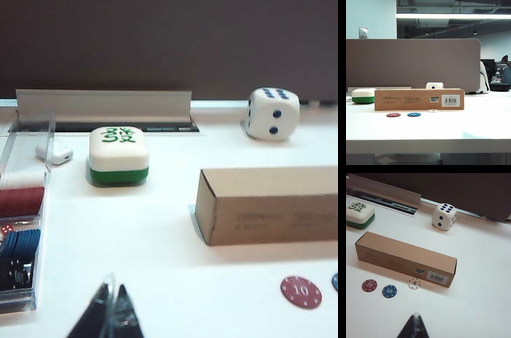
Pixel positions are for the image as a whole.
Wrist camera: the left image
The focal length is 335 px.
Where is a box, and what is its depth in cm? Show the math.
Location: (286, 203)
Opposite edges: (283, 167), (284, 241)
Size in pixels = √((284 − 283)² + (241 − 167)²) = 74 px
Actual size ≈ 9.1 cm
Depth = focal length × actual size / size in pixels = 335 × 9.1 / 74 = 41.2 cm
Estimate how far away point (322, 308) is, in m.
0.324
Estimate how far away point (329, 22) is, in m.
0.714
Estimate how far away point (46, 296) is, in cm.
32.4
